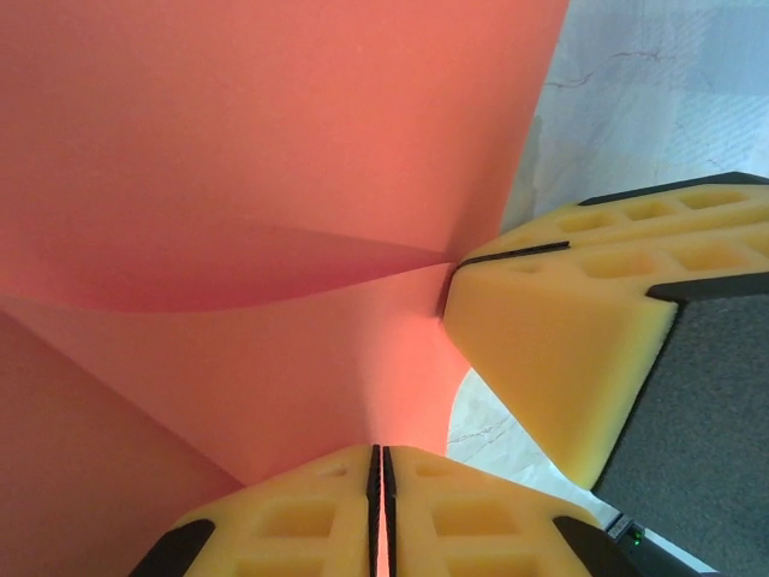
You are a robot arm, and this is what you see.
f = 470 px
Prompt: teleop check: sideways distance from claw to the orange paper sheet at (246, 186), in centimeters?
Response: left by 1.7

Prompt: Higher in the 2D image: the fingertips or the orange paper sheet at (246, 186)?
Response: the orange paper sheet at (246, 186)

